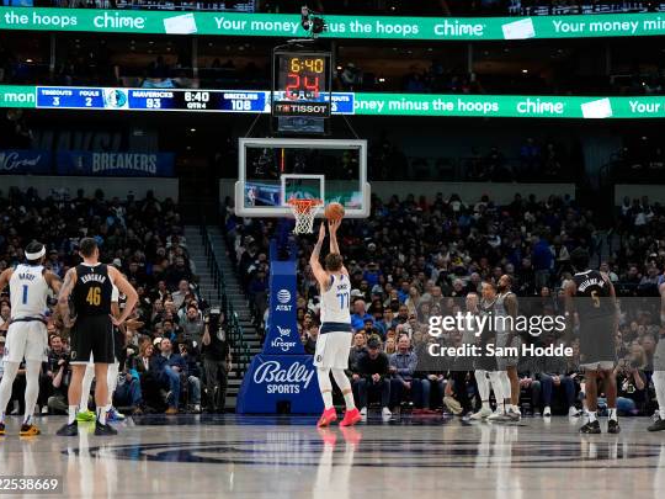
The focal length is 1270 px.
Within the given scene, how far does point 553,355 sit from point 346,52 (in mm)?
24125

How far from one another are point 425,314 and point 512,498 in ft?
48.8

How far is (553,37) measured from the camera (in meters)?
38.5

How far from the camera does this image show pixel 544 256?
102 ft

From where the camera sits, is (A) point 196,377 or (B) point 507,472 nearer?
(B) point 507,472

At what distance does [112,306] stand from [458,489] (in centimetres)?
722

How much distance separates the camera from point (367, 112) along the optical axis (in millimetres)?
37649

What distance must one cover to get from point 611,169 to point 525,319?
17614mm

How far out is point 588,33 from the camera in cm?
3839

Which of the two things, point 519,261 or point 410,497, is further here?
point 519,261

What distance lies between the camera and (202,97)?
36.5m

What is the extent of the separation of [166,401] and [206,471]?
10.2 meters

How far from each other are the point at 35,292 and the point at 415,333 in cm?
942

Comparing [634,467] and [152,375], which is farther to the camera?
[152,375]

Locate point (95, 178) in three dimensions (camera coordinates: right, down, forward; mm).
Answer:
(-6985, -2105, 37515)

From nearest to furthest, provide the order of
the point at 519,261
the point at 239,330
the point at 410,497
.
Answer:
the point at 410,497
the point at 239,330
the point at 519,261

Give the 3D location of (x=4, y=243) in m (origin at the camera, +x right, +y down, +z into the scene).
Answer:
(-7.88, -0.15, 30.60)

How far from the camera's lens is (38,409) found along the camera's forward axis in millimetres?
20269

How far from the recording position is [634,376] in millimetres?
21087

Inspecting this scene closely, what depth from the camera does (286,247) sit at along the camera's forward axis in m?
20.6

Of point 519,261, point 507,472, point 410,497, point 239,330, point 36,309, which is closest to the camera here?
point 410,497

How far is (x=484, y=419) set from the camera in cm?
1835

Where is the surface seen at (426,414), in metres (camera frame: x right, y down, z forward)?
(1.52, 2.65, 20.42)
